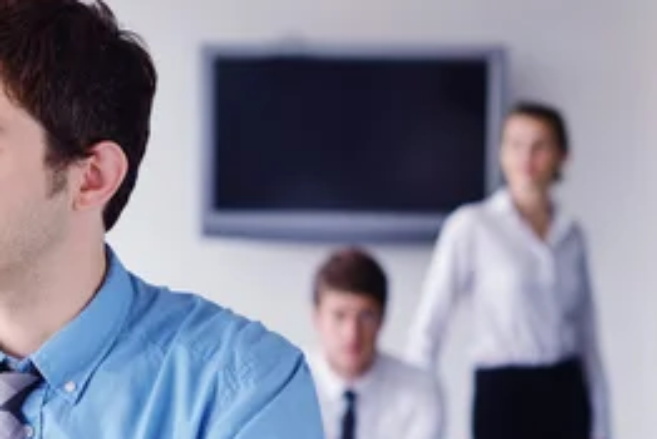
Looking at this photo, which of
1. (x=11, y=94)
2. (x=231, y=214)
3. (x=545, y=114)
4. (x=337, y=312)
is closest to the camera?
(x=11, y=94)

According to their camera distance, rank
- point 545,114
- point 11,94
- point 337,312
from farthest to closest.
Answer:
point 545,114 → point 337,312 → point 11,94

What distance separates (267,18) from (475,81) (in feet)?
2.58

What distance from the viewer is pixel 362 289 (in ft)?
13.6

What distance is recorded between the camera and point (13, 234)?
1.52 metres

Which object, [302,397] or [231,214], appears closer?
[302,397]

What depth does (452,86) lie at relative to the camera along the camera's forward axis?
6.24 metres

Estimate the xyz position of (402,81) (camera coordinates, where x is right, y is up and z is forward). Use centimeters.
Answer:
(26, 49, 625)

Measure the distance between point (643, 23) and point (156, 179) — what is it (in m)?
1.84

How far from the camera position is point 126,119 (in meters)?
1.62

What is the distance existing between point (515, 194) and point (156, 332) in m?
3.73

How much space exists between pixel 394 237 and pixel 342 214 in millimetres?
205

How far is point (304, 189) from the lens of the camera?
6275mm

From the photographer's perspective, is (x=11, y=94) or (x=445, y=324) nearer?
(x=11, y=94)

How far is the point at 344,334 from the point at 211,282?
2.27 meters

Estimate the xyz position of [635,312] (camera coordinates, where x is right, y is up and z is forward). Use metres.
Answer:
(1.12, -0.34, 6.41)

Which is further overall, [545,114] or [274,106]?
[274,106]

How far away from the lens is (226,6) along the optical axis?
20.8 ft

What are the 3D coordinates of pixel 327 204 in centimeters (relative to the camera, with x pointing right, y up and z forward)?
(0, 5, 628)

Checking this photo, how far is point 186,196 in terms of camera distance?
252 inches

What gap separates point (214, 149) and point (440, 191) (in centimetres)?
82

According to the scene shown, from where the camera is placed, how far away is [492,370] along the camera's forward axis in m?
5.39

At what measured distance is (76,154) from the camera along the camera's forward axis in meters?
1.56
